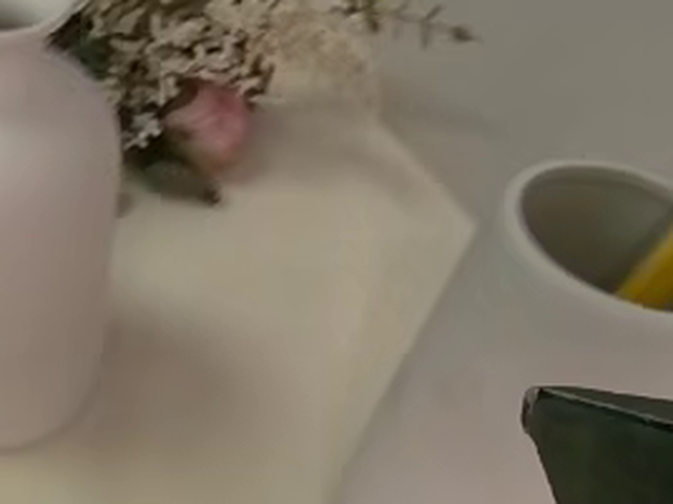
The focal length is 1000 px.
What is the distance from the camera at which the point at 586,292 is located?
0.679ft

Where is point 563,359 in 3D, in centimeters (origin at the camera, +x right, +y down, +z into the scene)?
(4.5, 2.2, 21.2)

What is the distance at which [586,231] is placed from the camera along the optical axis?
243 mm

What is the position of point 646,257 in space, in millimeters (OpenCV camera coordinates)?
(63, 2, 221)

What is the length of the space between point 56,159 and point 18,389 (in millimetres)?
78

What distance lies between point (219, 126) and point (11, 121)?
0.193 m

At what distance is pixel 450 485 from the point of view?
233mm

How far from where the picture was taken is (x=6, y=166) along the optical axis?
0.804 feet

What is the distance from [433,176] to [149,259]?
16.1cm

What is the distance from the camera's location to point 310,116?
1.646 feet

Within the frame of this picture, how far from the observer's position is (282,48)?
0.439m

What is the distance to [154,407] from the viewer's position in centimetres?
33.1

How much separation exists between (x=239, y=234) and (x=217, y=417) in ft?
0.334

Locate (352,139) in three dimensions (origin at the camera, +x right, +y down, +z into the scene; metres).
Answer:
(0.006, -0.054, 0.494)

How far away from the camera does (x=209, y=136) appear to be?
1.413 ft

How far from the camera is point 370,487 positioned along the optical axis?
0.824ft

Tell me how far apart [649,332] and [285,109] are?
0.317 metres

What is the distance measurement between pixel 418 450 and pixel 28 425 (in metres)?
0.134
